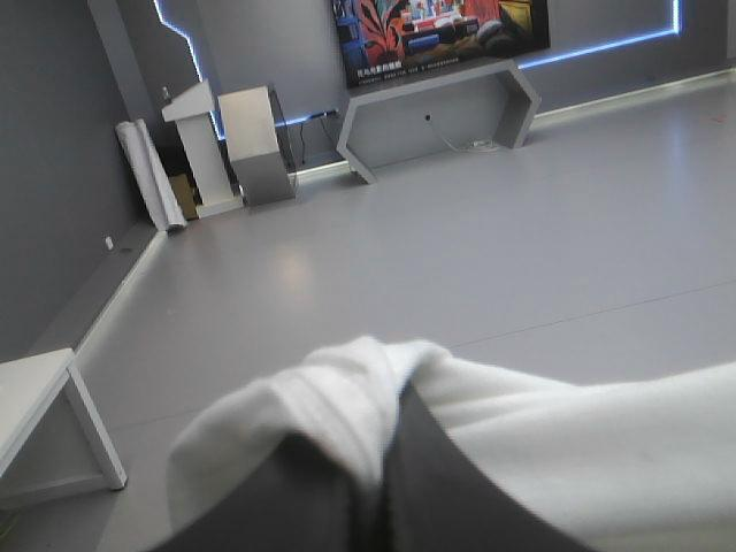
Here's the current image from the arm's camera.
Which is farther out, point (354, 367) or point (349, 434)?
The more distant is point (354, 367).
Estimate the distance from the camera to point (423, 529).
Estimated at 0.062 m.
what is distance between point (349, 434) and point (397, 434)
~0.007 m
Where along the depth axis is point (397, 434), counting from the camera?
Depth: 0.086 m.
What distance is point (286, 505) from the camera at?
Roughly 0.067 m from the viewpoint.
Distance from camera to point (480, 478): does it exceed 0.1 m?
Nope.
